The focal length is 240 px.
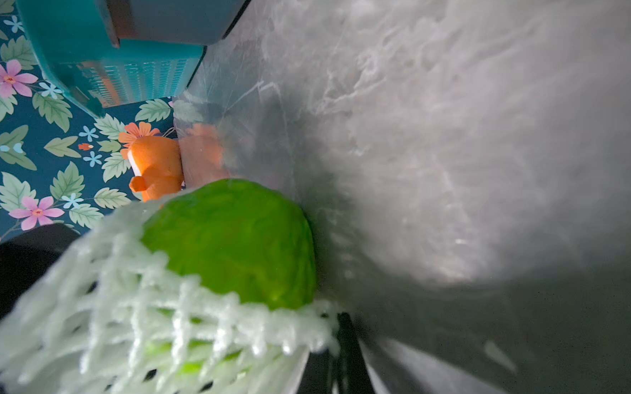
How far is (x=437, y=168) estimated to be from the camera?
58mm

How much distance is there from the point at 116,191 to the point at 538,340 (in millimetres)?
765

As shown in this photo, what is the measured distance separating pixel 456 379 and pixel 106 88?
1.152 ft

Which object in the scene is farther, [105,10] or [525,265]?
[105,10]

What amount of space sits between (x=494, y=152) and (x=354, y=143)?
0.140 feet

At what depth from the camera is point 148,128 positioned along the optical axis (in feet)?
2.064

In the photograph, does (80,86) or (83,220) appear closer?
(80,86)

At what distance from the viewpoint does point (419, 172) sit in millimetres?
63

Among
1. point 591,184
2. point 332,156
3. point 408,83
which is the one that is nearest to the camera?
point 591,184

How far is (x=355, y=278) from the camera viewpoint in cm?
9.2

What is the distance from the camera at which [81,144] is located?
56.4 cm

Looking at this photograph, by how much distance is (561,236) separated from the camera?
0.041 m

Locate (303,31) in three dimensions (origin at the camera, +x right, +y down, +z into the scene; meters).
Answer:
(-0.005, -0.064, 0.097)

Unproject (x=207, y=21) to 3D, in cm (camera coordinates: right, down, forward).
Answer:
(-6.5, -9.9, 14.5)

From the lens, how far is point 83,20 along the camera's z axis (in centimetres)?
16.7

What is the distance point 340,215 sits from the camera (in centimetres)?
9.4

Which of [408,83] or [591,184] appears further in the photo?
[408,83]

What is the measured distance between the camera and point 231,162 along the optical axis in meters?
0.216

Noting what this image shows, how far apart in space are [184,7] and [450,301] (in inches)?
6.69

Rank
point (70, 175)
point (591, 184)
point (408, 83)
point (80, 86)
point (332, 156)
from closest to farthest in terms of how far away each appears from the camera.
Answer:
point (591, 184) → point (408, 83) → point (332, 156) → point (80, 86) → point (70, 175)

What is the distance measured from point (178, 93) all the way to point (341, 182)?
0.383 m

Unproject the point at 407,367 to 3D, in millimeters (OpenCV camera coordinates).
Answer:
(30, 51, 77)

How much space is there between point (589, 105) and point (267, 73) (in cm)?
12.9
